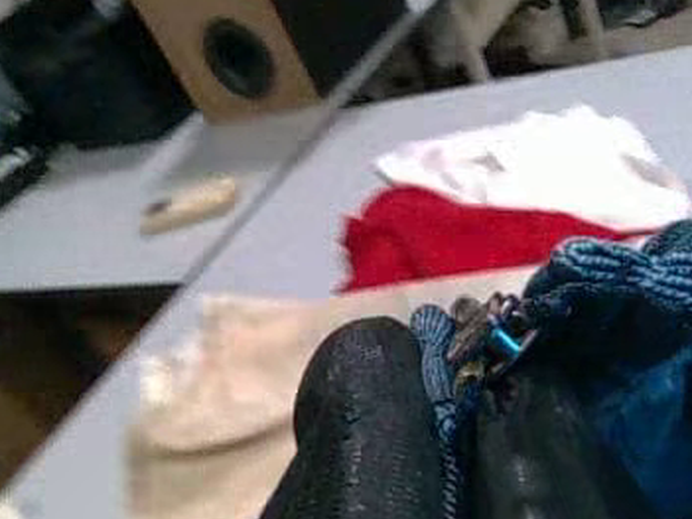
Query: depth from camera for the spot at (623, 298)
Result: Approx. 77 mm.
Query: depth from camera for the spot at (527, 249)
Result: Approx. 539 mm.
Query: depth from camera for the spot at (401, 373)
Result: Approx. 75 mm.
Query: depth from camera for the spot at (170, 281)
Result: Approx. 834 mm.
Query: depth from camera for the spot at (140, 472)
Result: Approx. 556 mm.
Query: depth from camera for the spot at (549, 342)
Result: Approx. 78 mm.
